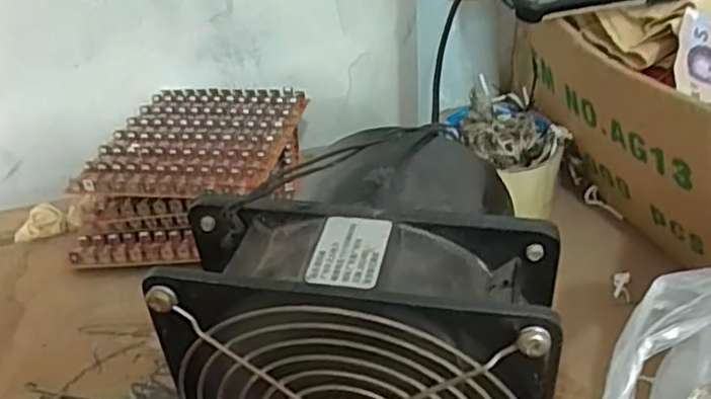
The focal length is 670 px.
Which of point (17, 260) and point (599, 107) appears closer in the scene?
point (599, 107)

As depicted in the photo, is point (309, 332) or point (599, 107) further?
point (599, 107)

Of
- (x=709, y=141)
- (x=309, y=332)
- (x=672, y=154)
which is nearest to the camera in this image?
(x=309, y=332)

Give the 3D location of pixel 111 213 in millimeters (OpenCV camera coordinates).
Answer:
(-154, 9, 423)

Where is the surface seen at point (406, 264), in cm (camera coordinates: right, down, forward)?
(1.5, 1.9, 19.4)

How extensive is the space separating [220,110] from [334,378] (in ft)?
1.079

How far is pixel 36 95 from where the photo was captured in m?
0.522

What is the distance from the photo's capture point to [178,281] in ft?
0.628

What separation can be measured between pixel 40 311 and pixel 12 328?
0.017 metres

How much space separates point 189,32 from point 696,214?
0.372 metres

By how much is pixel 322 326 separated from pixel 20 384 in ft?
0.844

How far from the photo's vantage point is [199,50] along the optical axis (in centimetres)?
52.1

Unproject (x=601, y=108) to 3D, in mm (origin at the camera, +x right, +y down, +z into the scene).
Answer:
(136, -50, 369)

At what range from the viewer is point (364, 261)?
0.191 meters

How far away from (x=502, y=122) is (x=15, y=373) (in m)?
0.327

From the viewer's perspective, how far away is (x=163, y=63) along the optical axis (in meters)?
0.518

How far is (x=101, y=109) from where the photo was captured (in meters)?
0.534

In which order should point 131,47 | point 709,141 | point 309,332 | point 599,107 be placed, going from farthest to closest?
1. point 131,47
2. point 599,107
3. point 709,141
4. point 309,332

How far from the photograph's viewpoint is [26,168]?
0.547 meters

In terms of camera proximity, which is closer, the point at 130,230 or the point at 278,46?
the point at 130,230

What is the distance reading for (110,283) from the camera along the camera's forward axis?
423 millimetres

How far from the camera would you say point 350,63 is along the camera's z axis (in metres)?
0.574

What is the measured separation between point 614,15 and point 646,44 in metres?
0.025
